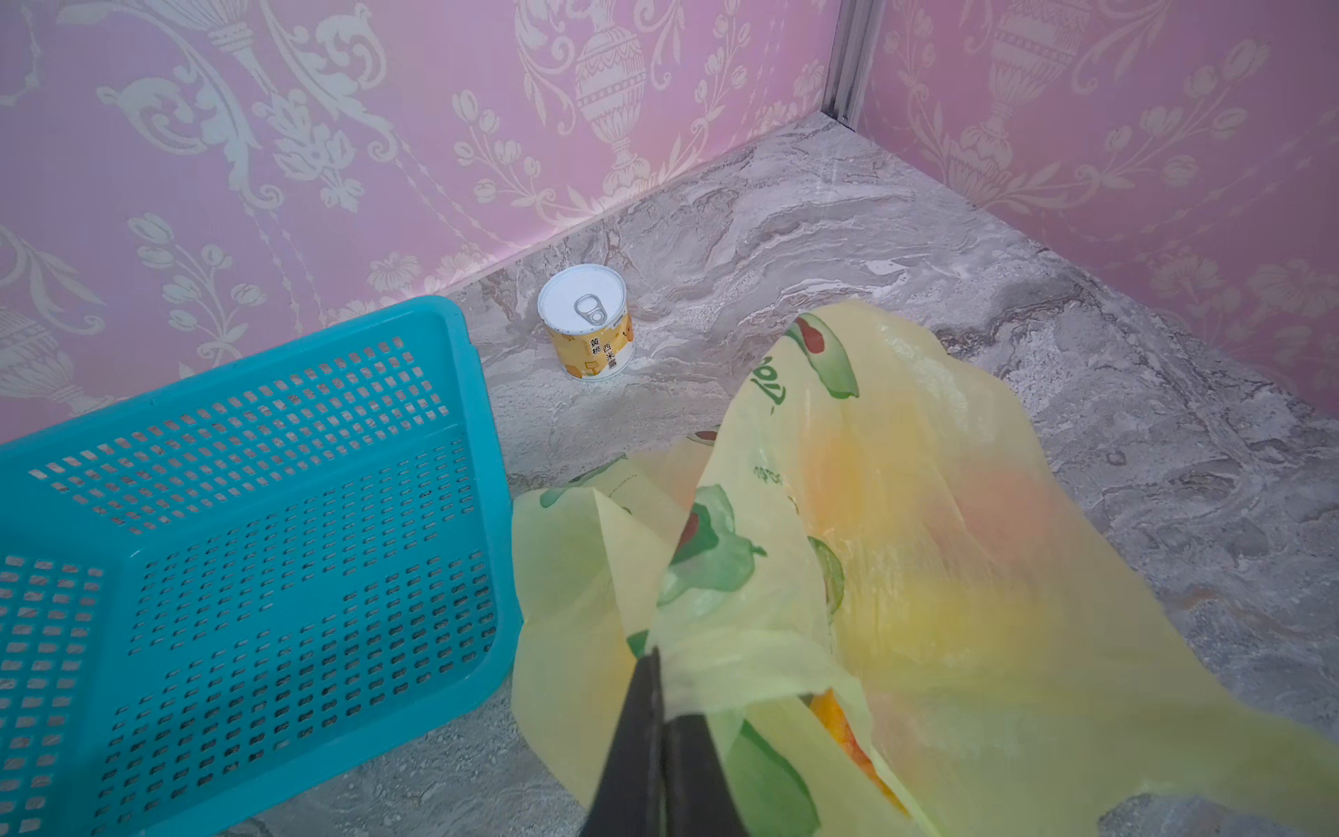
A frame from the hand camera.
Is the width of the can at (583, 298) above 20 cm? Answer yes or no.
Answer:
no
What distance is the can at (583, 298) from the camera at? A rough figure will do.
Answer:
39 cm
